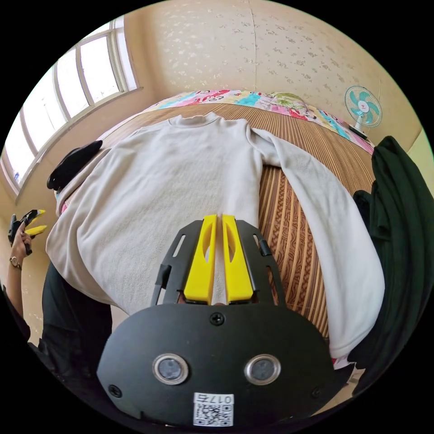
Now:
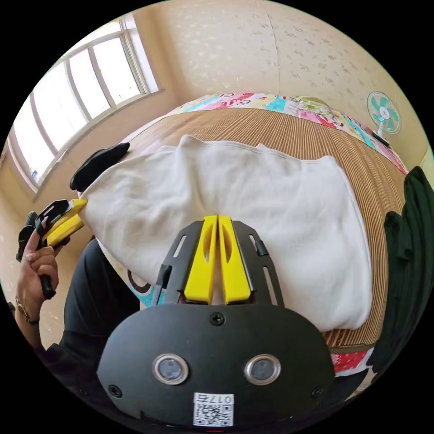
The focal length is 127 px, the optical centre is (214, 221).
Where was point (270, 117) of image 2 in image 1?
[237, 111]
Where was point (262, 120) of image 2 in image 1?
[228, 113]
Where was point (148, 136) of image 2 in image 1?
[121, 133]
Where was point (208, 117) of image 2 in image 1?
[178, 113]
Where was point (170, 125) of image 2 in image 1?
[142, 121]
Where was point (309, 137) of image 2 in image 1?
[273, 126]
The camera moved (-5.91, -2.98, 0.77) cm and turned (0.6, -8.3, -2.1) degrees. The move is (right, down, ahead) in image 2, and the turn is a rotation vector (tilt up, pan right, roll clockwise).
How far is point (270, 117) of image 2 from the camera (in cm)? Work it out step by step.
Match in image 1: (237, 111)
Lens distortion: too large to triangulate
Depth by eye ≈ 41.1 cm
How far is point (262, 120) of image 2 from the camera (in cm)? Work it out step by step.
Match in image 1: (228, 113)
Lens distortion: too large to triangulate
Depth by eye ≈ 39.6 cm
